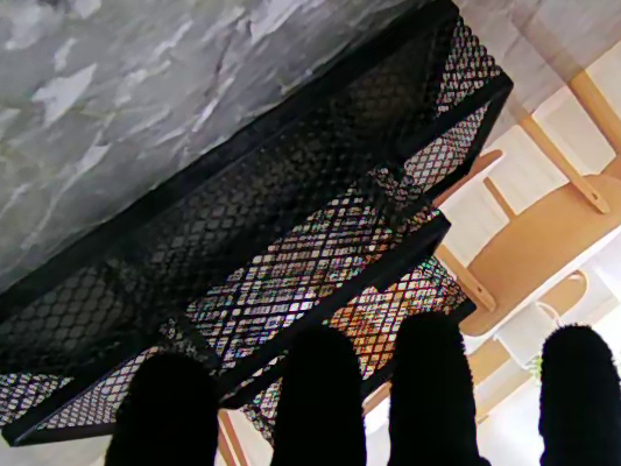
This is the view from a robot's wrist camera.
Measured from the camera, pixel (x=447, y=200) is 52.9 cm away.
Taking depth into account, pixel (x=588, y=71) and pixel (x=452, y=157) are 29.2 cm apart.
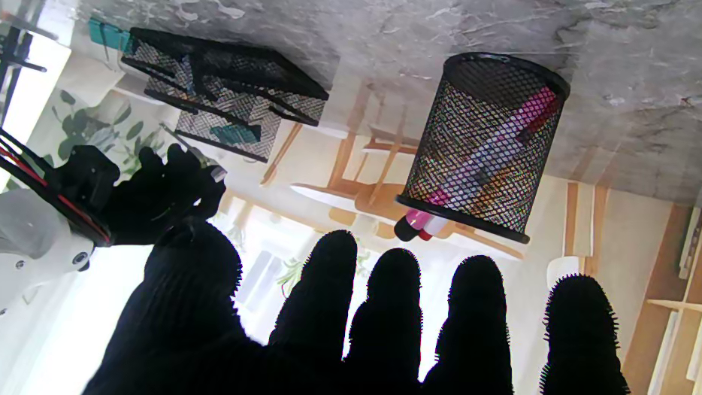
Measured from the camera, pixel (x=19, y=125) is 108.0 cm away.
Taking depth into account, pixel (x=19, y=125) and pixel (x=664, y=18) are 133.5 cm apart.
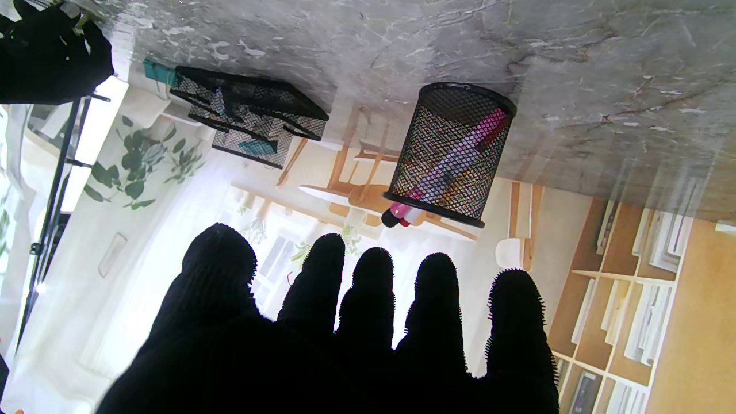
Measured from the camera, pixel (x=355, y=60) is 25.1 cm away.
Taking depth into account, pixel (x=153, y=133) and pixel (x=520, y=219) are 110.0 cm apart.
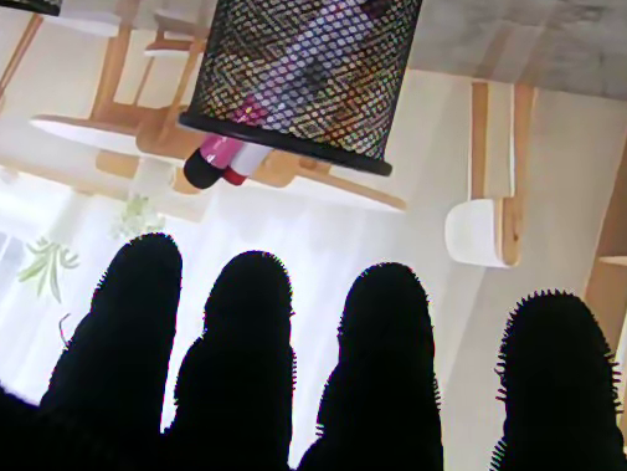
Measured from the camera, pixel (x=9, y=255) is 65.7 cm away.
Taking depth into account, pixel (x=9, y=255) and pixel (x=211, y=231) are 23.8 cm apart.
